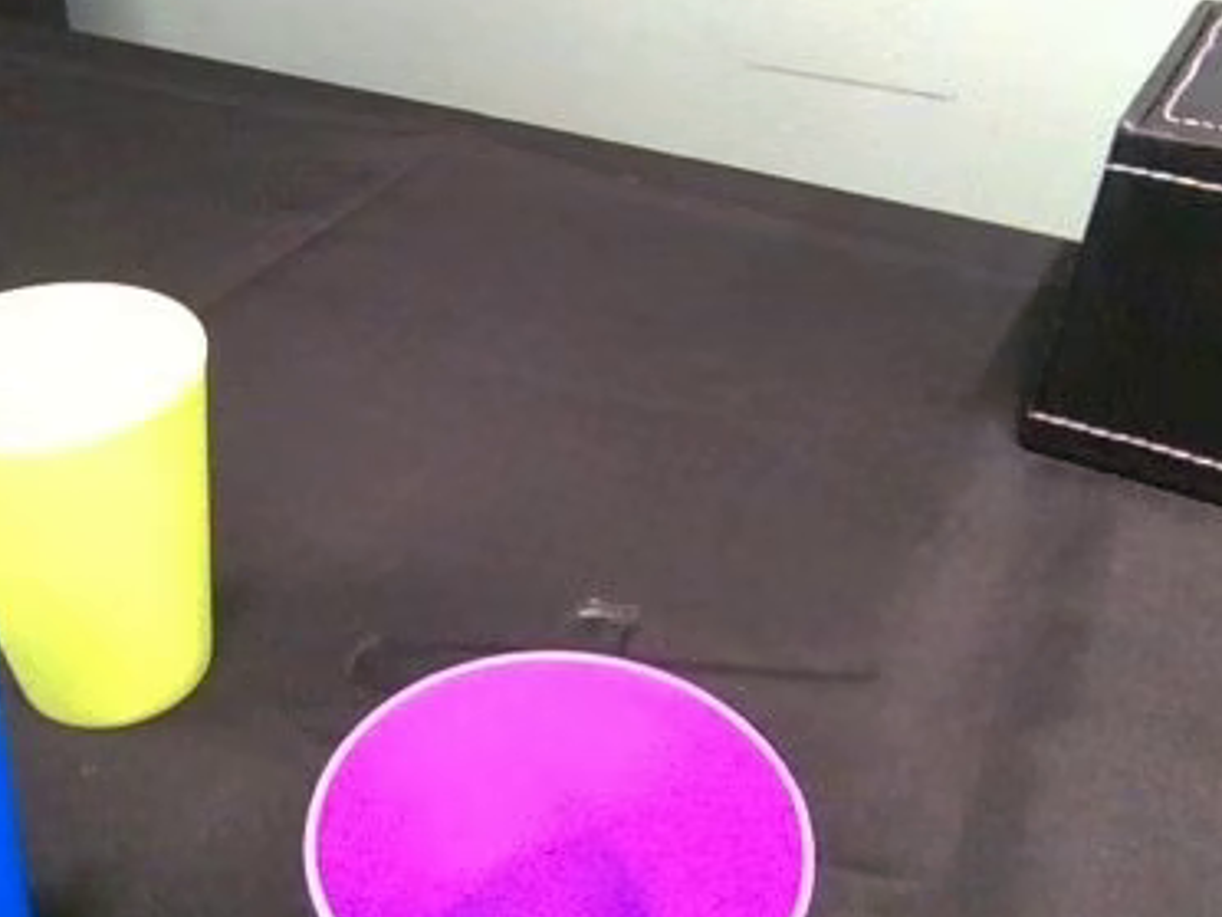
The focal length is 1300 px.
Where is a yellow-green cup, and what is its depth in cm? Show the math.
Position in the image: (100, 599)
Edges: (37, 287), (45, 711)
Apparent span = √((45 - 37)² + (711 - 287)²) = 424 px
Actual span ≈ 9.2 cm
Distance = focal length · actual span / apparent span = 1300 · 9.2 / 424 = 28.2 cm
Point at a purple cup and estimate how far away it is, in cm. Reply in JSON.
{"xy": [566, 856], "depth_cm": 20.8}
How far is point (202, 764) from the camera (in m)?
0.280
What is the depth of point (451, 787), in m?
0.196
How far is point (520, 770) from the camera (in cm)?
19.9
